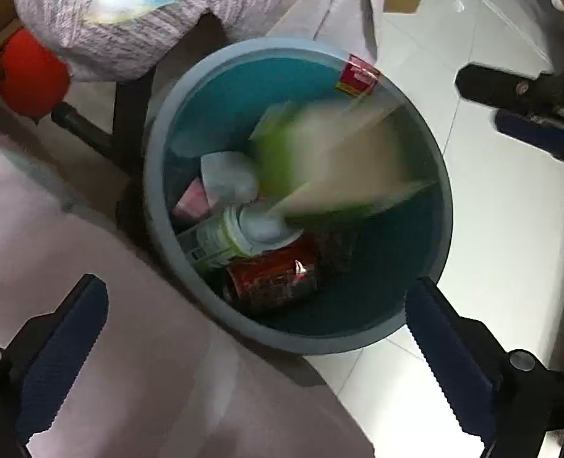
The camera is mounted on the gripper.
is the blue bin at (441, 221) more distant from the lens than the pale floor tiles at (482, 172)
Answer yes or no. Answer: No
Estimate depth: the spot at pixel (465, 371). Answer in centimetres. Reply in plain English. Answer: I'd say 7.7 centimetres.
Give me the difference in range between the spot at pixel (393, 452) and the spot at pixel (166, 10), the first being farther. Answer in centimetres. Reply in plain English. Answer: 43.7 centimetres behind.
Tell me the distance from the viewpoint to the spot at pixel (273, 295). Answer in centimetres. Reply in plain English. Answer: About 37.2 centimetres.
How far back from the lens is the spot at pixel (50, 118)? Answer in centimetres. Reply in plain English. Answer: The camera is 60.5 centimetres from the spot at pixel (50, 118).
